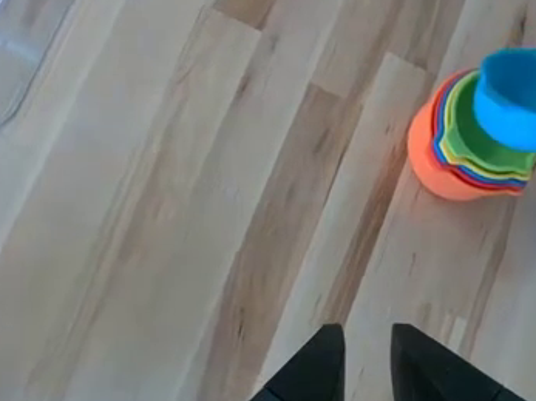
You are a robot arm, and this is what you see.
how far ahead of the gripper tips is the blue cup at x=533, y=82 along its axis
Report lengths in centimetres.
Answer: Roughly 19.6 centimetres
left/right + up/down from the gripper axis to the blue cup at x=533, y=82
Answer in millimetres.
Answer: 103 millimetres right; 55 millimetres up
